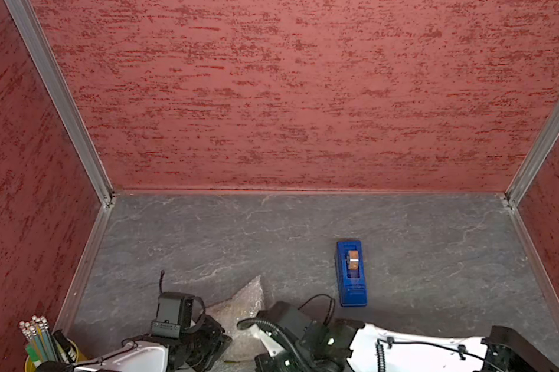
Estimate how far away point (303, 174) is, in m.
1.216
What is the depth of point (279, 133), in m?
1.104
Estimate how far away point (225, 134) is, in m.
1.109
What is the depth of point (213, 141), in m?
1.129
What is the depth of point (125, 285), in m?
1.037
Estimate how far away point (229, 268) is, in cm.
107.2
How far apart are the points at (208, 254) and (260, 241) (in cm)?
14.0
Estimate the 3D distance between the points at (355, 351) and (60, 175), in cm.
85.2
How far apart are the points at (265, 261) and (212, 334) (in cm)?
29.6
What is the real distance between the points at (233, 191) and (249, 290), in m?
0.400
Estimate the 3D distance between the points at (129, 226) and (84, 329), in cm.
31.2
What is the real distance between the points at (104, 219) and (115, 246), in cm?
14.6
